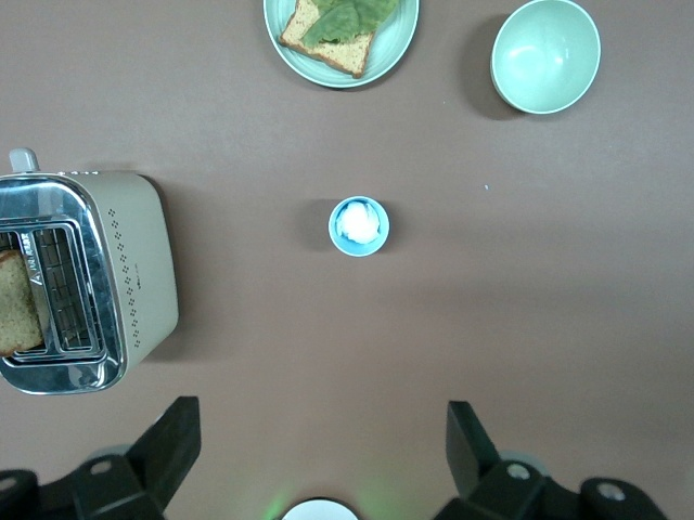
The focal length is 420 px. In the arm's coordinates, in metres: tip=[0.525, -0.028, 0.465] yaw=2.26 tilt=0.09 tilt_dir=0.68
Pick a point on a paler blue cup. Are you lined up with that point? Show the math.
Paler blue cup: at (358, 225)
Spot straight below the gripper: (343, 249)
Offset right in the image ≈ 0.023 m
Offset up in the image ≈ 0.037 m
Image right, in the arm's axes = (cos(yaw), sin(yaw)) = (cos(2.26), sin(2.26)) = (-0.636, 0.772)
Image up, in the arm's axes = (-sin(yaw), cos(yaw)) = (-0.772, -0.636)
Move = offset right × image right + offset up × image up = 0.023 × (-0.636, 0.772) + 0.037 × (-0.772, -0.636) = (-0.043, -0.006) m
New position = tip + move = (0.525, -0.028) + (-0.043, -0.006) = (0.482, -0.034) m
Length of the move = √((-0.043)² + (-0.006)²) = 0.043 m
Lined up (within 0.02 m)? 0.043 ≥ 0.02, so no
